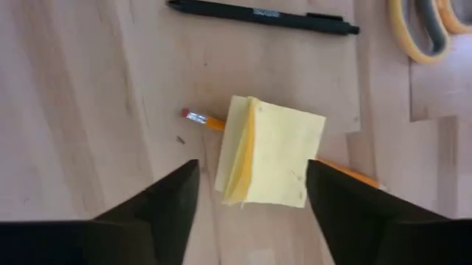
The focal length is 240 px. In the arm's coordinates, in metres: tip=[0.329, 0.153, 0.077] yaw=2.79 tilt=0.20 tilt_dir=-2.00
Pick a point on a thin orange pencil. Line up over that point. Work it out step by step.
Thin orange pencil: at (200, 118)
Going straight down, the gripper lands at: (248, 143)
Offset right in the picture ≈ -0.035 m
Offset up in the picture ≈ 0.015 m
Picture right, in the arm's axes = (cos(yaw), sin(yaw)) = (cos(2.79), sin(2.79)) = (-0.939, 0.344)
Picture up, in the arm's axes = (-sin(yaw), cos(yaw)) = (-0.344, -0.939)
Move = offset right × picture right + offset up × picture up = -0.035 × (-0.939, 0.344) + 0.015 × (-0.344, -0.939) = (0.028, -0.026) m
New position = tip + move = (0.329, 0.153) + (0.028, -0.026) = (0.357, 0.127) m
Length of the move = √(0.028² + (-0.026)²) = 0.038 m
Lined up already (within 0.02 m)? 0.038 ≥ 0.02, so no
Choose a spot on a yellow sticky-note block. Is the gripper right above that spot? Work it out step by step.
Yellow sticky-note block: at (272, 150)
Going straight down, the gripper lands at: (248, 143)
Offset right in the picture ≈ 0.019 m
Offset up in the picture ≈ -0.007 m
Picture right, in the arm's axes = (cos(yaw), sin(yaw)) = (cos(2.79), sin(2.79)) = (-0.939, 0.344)
Picture up, in the arm's axes = (-sin(yaw), cos(yaw)) = (-0.344, -0.939)
Move = offset right × picture right + offset up × picture up = 0.019 × (-0.939, 0.344) + (-0.007) × (-0.344, -0.939) = (-0.015, 0.013) m
New position = tip + move = (0.329, 0.153) + (-0.015, 0.013) = (0.314, 0.166) m
Length of the move = √((-0.015)² + 0.013²) = 0.01985 m
Lined up (within 0.02 m)? 0.01985 < 0.02, so yes
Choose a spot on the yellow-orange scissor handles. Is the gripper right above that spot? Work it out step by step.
Yellow-orange scissor handles: at (422, 29)
Going straight down, the gripper lands at: (248, 143)
Offset right in the picture ≈ 0.140 m
Offset up in the picture ≈ 0.085 m
Picture right, in the arm's axes = (cos(yaw), sin(yaw)) = (cos(2.79), sin(2.79)) = (-0.939, 0.344)
Picture up, in the arm's axes = (-sin(yaw), cos(yaw)) = (-0.344, -0.939)
Move = offset right × picture right + offset up × picture up = 0.140 × (-0.939, 0.344) + 0.085 × (-0.344, -0.939) = (-0.161, -0.032) m
New position = tip + move = (0.329, 0.153) + (-0.161, -0.032) = (0.168, 0.121) m
Length of the move = √((-0.161)² + (-0.032)²) = 0.164 m
Lined up (within 0.02 m)? 0.164 ≥ 0.02, so no
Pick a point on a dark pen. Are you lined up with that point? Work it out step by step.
Dark pen: at (262, 17)
Going straight down, the gripper lands at: (248, 143)
Offset right in the picture ≈ 0.011 m
Offset up in the picture ≈ 0.089 m
Picture right, in the arm's axes = (cos(yaw), sin(yaw)) = (cos(2.79), sin(2.79)) = (-0.939, 0.344)
Picture up, in the arm's axes = (-sin(yaw), cos(yaw)) = (-0.344, -0.939)
Move = offset right × picture right + offset up × picture up = 0.011 × (-0.939, 0.344) + 0.089 × (-0.344, -0.939) = (-0.041, -0.080) m
New position = tip + move = (0.329, 0.153) + (-0.041, -0.080) = (0.288, 0.073) m
Length of the move = √((-0.041)² + (-0.080)²) = 0.090 m
Lined up (within 0.02 m)? 0.090 ≥ 0.02, so no
